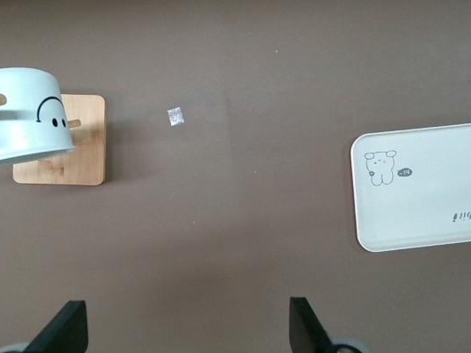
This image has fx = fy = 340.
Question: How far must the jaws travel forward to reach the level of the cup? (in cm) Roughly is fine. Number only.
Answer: 18

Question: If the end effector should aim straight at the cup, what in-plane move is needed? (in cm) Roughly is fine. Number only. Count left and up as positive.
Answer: +17, +9

